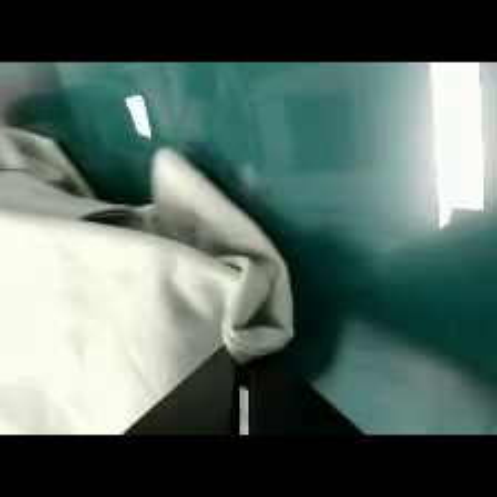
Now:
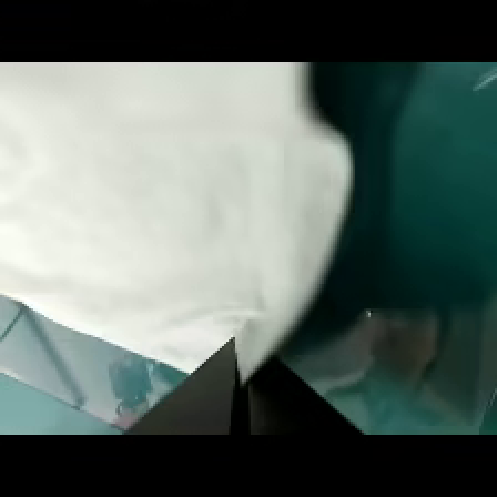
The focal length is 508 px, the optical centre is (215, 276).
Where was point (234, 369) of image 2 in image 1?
on the gripper
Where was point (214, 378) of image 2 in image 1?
on the gripper
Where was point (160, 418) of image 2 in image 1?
on the gripper
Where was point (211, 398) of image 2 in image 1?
on the gripper
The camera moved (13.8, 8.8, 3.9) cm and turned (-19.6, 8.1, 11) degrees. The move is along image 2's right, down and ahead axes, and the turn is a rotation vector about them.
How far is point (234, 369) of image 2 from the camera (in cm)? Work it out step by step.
Same point in image 1: it moves with the camera, so can't triangulate
Estimated depth ≈ 13.9 cm
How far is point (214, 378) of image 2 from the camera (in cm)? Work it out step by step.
Same point in image 1: it moves with the camera, so can't triangulate
Estimated depth ≈ 13.3 cm
